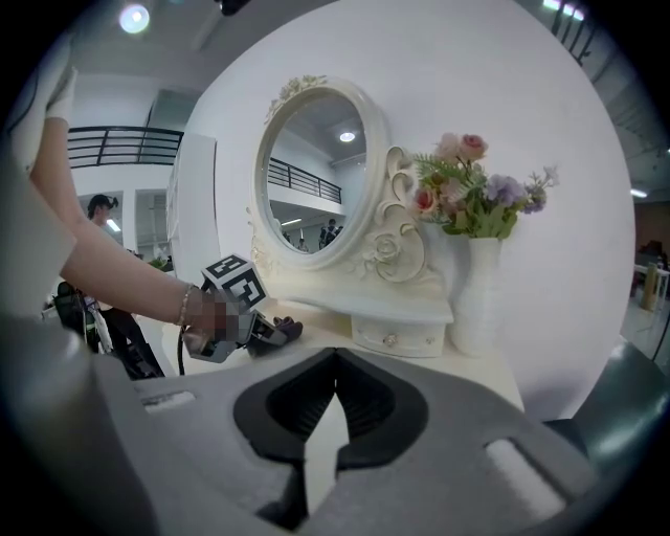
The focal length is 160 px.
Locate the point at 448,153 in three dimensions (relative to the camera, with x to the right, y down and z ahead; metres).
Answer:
(0.144, -0.147, 0.150)

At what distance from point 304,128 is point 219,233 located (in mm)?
872

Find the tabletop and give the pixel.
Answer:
(471, 367)

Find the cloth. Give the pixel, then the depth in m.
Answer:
(284, 332), 0.308 m

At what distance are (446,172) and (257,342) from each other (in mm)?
407

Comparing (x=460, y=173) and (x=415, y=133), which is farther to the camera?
(x=415, y=133)

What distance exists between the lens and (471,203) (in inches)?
6.43

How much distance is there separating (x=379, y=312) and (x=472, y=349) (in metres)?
0.179

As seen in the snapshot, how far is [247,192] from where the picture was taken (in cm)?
65.4

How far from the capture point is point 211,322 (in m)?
0.188

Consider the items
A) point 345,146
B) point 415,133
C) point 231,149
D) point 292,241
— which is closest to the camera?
point 415,133

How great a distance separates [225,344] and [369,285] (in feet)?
1.075

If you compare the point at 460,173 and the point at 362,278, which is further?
the point at 362,278

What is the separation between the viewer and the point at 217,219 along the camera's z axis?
36.00 inches

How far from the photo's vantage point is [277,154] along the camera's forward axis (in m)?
0.544

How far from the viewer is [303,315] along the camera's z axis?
1.566ft

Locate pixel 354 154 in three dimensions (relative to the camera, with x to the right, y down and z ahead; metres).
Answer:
(0.051, -0.319, 0.386)

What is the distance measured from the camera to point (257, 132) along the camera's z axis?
551 millimetres

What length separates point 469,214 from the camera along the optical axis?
17.4 centimetres
